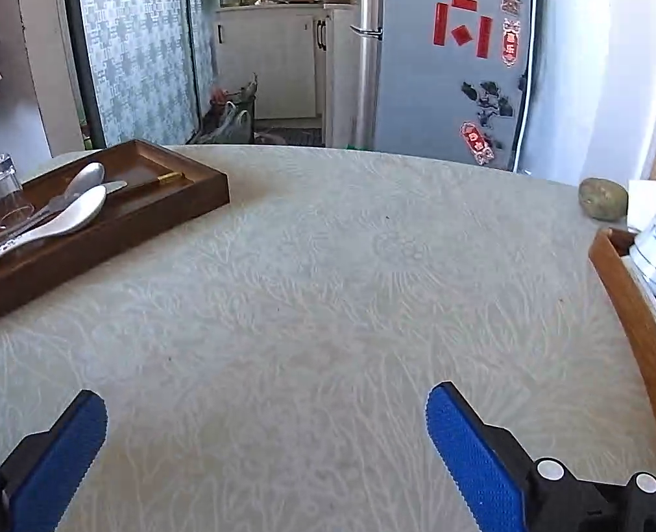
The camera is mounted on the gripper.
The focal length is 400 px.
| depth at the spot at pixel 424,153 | 89.9 cm. |
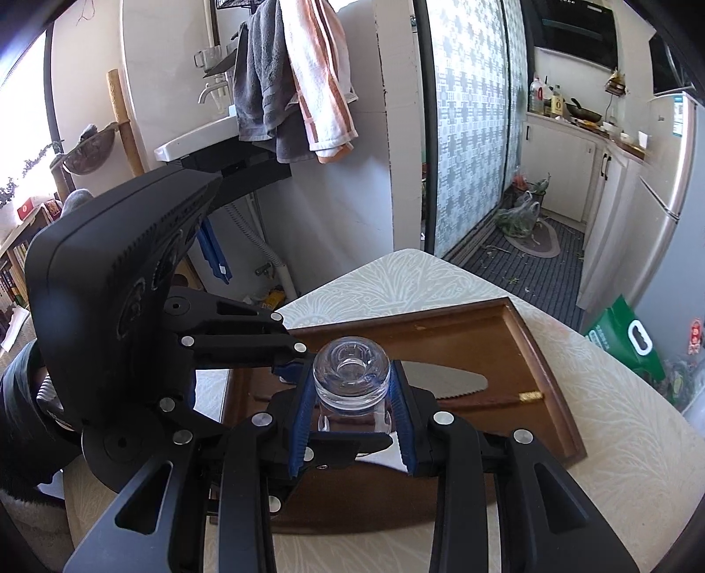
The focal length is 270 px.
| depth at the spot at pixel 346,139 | 42.0 cm. |
